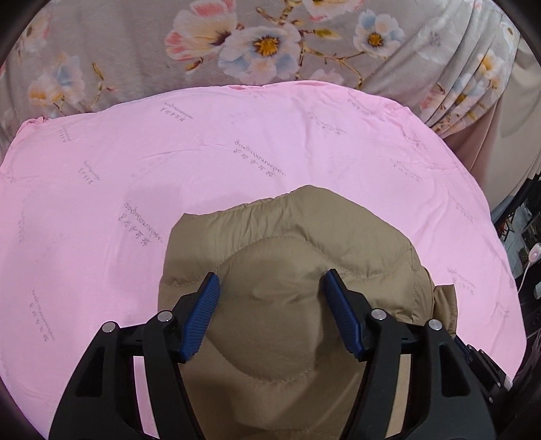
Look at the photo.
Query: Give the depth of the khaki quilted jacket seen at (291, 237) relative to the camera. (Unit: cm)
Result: Roughly 13.8 centimeters from the viewpoint.
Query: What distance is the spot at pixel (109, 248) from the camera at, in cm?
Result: Maybe 21.7 centimeters.
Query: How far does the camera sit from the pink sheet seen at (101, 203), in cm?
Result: 25.6 centimeters.
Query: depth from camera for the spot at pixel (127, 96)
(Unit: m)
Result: Around 0.408 meters.
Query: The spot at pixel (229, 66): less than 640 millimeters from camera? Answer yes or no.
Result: Yes
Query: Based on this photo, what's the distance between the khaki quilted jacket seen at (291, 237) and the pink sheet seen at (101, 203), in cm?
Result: Best guess: 31.4 centimeters.
